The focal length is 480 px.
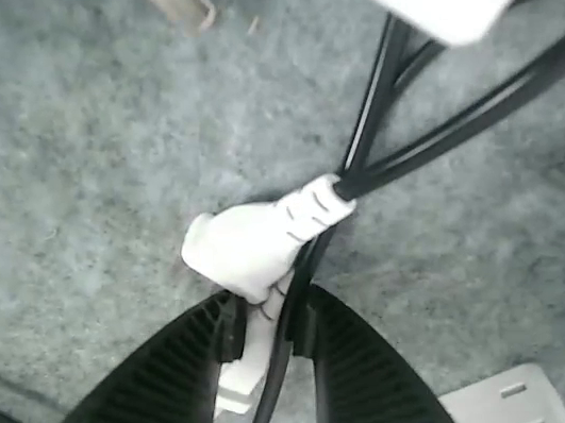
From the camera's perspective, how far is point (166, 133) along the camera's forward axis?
106 mm

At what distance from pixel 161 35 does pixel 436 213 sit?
6.9cm

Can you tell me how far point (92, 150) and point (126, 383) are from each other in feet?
0.169

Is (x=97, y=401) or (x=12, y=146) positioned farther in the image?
(x=12, y=146)

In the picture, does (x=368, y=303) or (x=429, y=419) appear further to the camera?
(x=368, y=303)

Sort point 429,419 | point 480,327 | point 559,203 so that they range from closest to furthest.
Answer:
point 429,419, point 559,203, point 480,327

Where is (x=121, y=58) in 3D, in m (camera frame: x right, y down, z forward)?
(-0.032, -0.031, 0.099)

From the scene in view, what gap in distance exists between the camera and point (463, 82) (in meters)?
0.095

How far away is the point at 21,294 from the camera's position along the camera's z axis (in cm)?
13.5

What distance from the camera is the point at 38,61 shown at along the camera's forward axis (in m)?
0.101

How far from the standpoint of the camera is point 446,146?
9.7cm

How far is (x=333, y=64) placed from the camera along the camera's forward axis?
96 mm

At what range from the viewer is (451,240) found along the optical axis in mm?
111

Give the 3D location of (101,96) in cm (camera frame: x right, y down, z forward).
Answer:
(-3.8, -2.4, 10.3)

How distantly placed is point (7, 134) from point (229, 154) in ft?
0.162

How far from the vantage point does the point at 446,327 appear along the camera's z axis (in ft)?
0.410

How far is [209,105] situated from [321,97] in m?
0.024

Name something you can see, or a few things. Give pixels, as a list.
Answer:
- black cord (251, 249)
